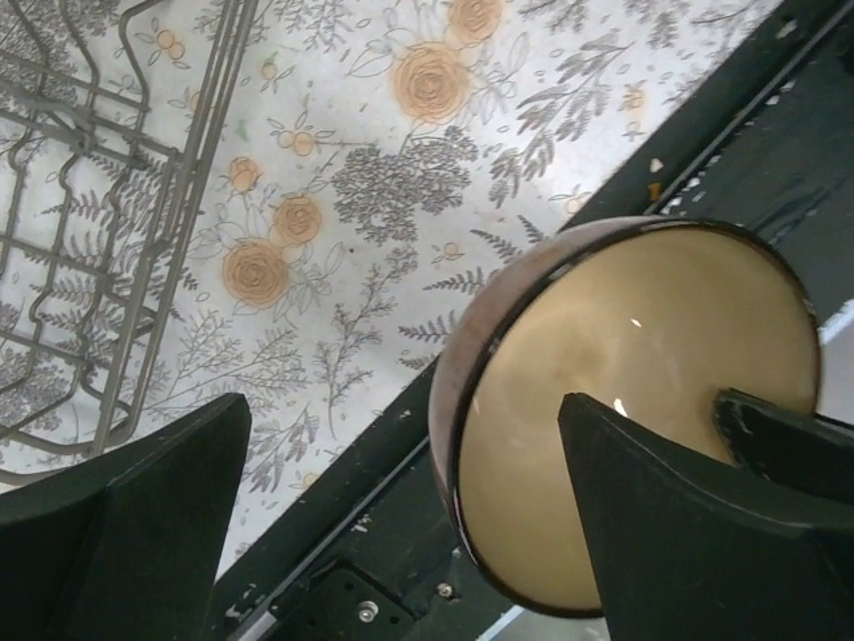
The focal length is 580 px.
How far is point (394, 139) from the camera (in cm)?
31.9
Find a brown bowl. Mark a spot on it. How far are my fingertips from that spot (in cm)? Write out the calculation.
Where the fingertips would meet: pixel (408, 399), depth ≈ 14.9 cm
Brown bowl: pixel (647, 314), depth ≈ 19.6 cm
Forward = object depth - fingertip depth = 19.6 - 14.9 = 4.7 cm
Right of the fingertips ≈ 8.1 cm
Down from the fingertips ≈ -2.3 cm
Distance = √(forward² + right² + down²) = √(4.7² + 8.1² + (-2.3)²) = 9.6 cm
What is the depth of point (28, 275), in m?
0.344
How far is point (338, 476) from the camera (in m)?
0.375
